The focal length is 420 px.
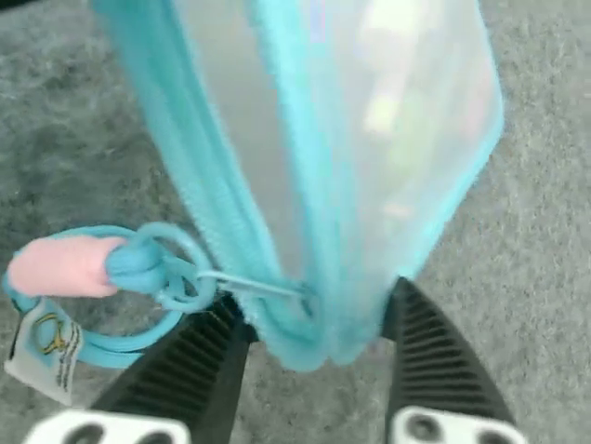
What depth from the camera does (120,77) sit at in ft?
0.541

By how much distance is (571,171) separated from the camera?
0.254 meters

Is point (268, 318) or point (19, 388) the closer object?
point (268, 318)

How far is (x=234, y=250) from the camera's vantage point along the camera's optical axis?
102mm

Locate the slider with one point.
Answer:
(297, 294)

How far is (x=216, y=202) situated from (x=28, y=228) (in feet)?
0.316

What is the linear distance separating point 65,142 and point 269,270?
0.104 m

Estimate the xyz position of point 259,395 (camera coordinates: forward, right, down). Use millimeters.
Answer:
(183, -16, 75)

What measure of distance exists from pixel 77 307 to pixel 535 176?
0.245 meters

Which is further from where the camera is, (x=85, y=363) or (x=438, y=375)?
(x=85, y=363)

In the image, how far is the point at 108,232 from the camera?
6.35 inches

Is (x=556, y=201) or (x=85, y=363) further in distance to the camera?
(x=556, y=201)

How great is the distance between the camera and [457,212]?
0.736ft

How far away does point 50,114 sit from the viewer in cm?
15.6

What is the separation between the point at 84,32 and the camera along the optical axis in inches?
6.31

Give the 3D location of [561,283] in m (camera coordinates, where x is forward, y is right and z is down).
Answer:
(0.250, 0.160, 0.037)

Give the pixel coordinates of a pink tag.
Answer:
[59, 263]

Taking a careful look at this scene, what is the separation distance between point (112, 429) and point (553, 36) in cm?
29.8

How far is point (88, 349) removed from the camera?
158 millimetres

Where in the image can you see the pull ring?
[161, 268]
